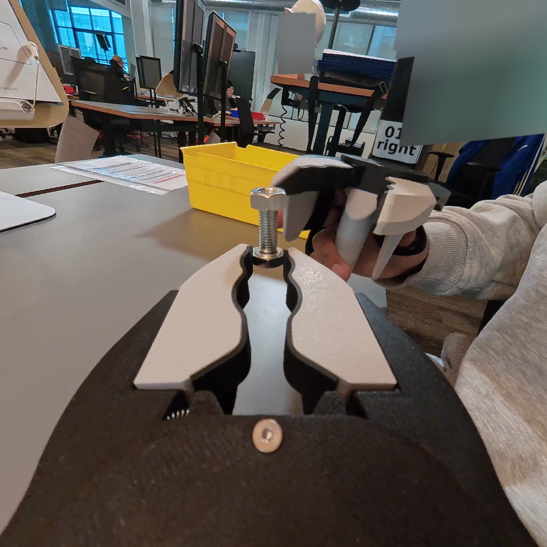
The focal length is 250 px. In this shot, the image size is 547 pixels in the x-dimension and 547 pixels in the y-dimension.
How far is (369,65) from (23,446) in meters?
1.87

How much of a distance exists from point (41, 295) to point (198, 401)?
267 millimetres

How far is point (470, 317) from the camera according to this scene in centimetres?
155.5

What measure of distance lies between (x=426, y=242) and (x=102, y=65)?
4049 millimetres

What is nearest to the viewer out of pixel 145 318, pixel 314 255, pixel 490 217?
pixel 145 318

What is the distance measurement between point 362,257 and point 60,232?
0.38 metres

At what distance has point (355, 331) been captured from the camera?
0.08 m

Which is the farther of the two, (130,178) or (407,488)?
(130,178)

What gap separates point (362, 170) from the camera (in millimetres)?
188

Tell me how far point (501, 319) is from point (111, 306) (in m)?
0.35

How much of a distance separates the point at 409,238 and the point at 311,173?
0.429 feet

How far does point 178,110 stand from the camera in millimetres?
2636

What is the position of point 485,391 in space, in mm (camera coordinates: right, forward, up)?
(167, 201, -92)

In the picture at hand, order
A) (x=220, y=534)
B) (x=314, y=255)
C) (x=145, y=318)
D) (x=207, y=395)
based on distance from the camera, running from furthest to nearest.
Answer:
(x=314, y=255) → (x=145, y=318) → (x=207, y=395) → (x=220, y=534)

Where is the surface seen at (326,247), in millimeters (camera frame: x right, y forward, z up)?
(43, 204, 22)

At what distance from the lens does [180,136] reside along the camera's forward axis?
296.8cm

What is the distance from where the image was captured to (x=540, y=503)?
0.14 m

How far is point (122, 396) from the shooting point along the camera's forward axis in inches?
2.42

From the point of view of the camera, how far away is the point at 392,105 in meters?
0.20

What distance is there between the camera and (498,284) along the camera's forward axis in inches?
11.85

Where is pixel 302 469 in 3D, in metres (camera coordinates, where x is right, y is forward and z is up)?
(0.005, 0.047, -0.035)

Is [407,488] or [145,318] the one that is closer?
[407,488]

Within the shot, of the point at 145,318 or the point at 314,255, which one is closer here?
the point at 145,318
